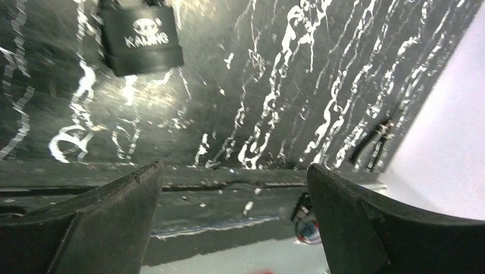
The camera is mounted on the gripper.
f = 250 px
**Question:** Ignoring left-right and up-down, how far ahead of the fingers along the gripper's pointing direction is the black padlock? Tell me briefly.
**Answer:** 0.096m in the pointing direction.

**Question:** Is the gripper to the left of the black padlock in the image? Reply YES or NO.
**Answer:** NO.

